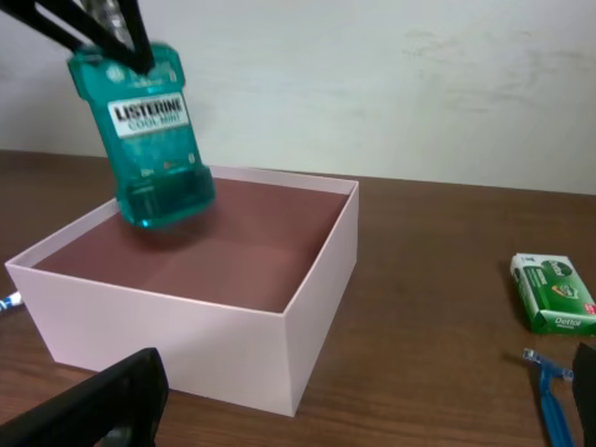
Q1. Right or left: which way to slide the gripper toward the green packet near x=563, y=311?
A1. Right.

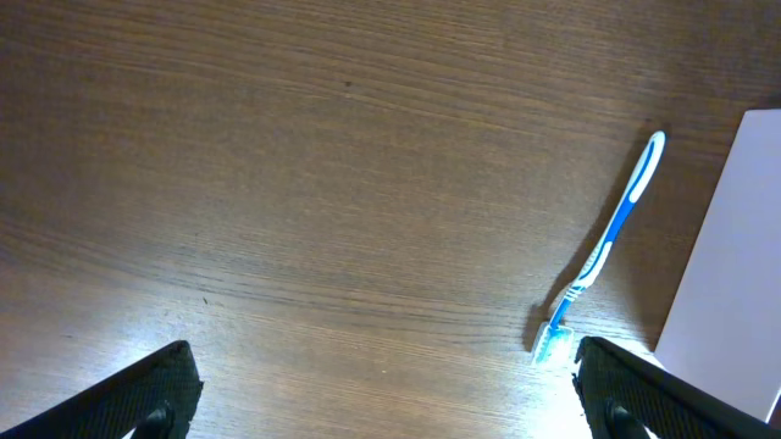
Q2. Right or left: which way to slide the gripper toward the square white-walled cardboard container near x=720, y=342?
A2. Right.

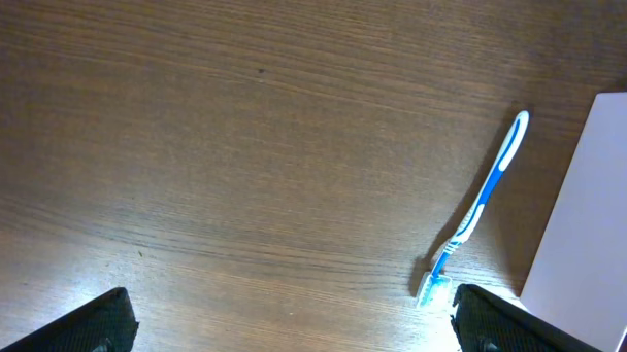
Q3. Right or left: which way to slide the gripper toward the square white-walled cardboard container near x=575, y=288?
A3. Right.

